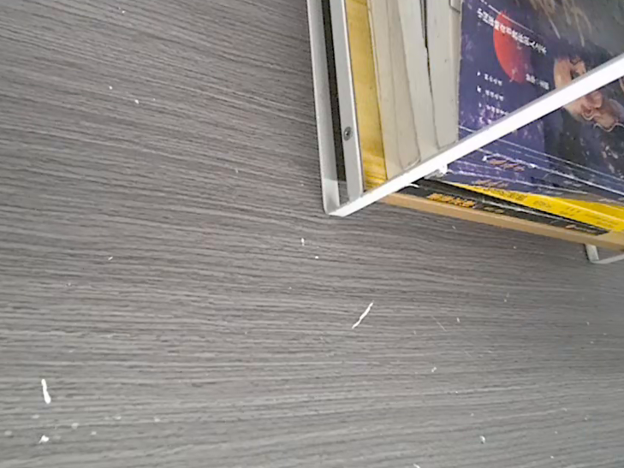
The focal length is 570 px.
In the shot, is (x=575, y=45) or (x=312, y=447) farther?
(x=575, y=45)

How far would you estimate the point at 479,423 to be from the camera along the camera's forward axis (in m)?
0.39

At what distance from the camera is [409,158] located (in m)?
0.33

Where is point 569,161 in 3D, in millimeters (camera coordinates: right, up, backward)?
(147, 40, -361)

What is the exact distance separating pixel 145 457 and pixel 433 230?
245mm

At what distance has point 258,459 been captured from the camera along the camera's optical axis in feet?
0.94

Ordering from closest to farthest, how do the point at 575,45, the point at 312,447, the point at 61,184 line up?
the point at 61,184 → the point at 312,447 → the point at 575,45

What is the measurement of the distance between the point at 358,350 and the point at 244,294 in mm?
80

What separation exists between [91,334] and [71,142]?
0.296 ft

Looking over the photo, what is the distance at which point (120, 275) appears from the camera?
0.27 metres

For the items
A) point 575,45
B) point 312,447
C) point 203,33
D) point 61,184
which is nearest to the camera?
point 61,184

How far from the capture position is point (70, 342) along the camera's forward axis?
246 millimetres

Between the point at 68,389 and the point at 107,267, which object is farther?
the point at 107,267

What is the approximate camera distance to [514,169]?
0.35 metres

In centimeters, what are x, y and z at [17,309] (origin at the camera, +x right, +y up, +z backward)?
(-12.9, -3.1, -23.5)

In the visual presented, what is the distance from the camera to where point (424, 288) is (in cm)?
39.4

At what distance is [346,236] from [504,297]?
144 millimetres

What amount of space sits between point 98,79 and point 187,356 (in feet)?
0.47

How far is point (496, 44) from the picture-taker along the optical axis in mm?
328

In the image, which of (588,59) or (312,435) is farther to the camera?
(588,59)

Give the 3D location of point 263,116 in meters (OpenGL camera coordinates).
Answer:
(-0.032, 0.068, -0.352)

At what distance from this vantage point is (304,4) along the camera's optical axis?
1.319ft

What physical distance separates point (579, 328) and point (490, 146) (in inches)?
8.85
